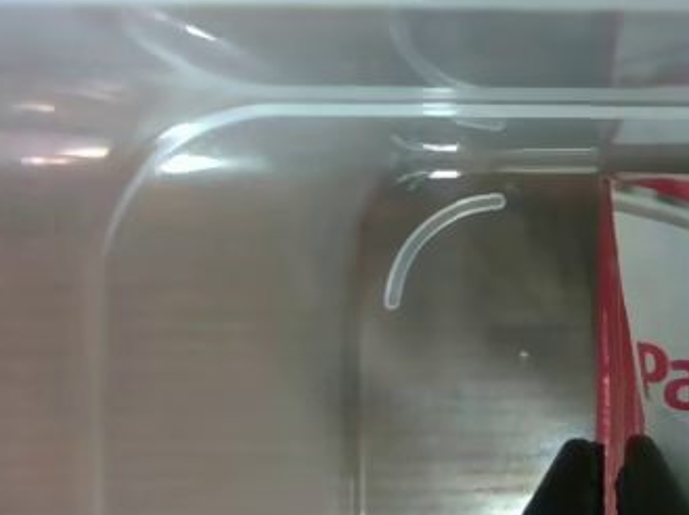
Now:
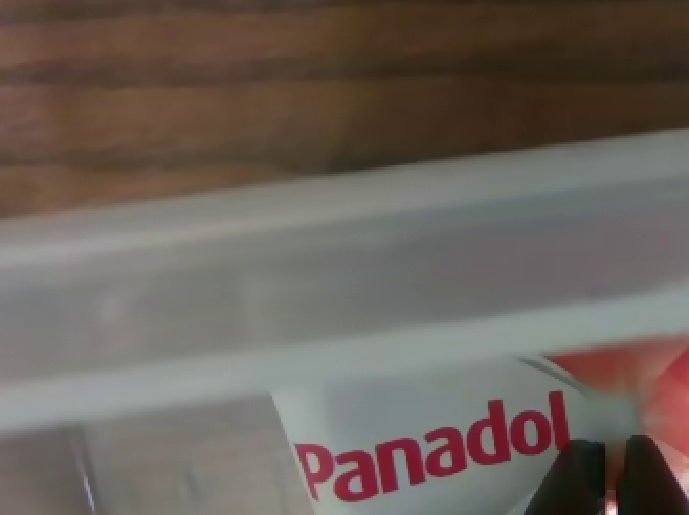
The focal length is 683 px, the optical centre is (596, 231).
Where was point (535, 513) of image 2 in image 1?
on the gripper
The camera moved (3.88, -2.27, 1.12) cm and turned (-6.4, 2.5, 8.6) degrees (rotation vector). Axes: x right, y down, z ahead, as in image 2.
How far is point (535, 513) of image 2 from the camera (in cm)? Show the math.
Same point in image 1: it moves with the camera, so can't triangulate
Depth by eye ≈ 7.1 cm
